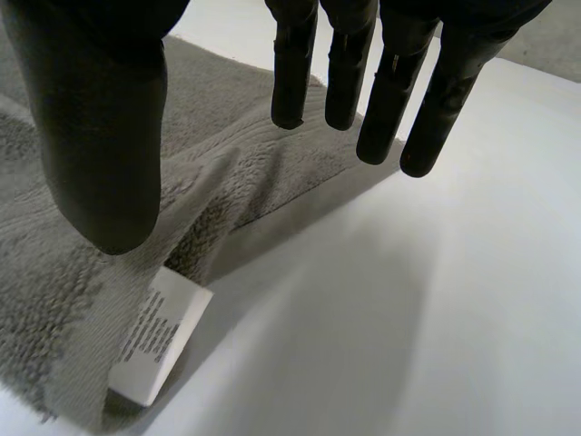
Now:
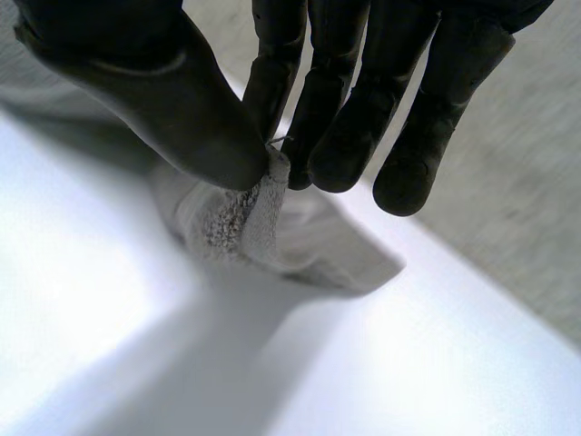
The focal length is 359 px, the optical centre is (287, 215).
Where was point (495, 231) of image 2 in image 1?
[558, 19]
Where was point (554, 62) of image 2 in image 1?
out of view
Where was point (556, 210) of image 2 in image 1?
out of view
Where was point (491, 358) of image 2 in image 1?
[569, 136]
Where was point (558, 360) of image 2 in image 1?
out of view
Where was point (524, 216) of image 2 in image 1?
out of view
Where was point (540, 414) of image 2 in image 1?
out of view
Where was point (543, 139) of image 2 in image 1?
out of view
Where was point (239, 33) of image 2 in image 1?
out of view
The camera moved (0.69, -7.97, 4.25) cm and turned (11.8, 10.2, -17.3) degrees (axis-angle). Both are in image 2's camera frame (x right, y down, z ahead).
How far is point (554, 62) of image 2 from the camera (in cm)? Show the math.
Same point in image 1: out of view, so can't triangulate
Depth ~ 48.8 cm
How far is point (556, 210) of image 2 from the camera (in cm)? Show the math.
Same point in image 1: out of view, so can't triangulate
Depth ~ 52.8 cm
